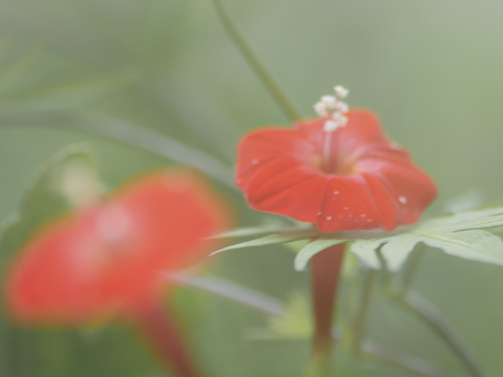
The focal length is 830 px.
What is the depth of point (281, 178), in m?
0.067
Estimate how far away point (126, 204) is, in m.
0.094
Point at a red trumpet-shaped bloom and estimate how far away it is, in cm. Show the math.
Location: (123, 268)
Edges: (7, 295), (214, 246)
Apparent size = sqrt((214 - 7)**2 + (295 - 246)**2) = 213 px
Physical size ~ 2.2 cm
Distance = focal length * physical size / apparent size = 830 * 2.2 / 213 = 8.6 cm
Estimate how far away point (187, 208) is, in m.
0.092
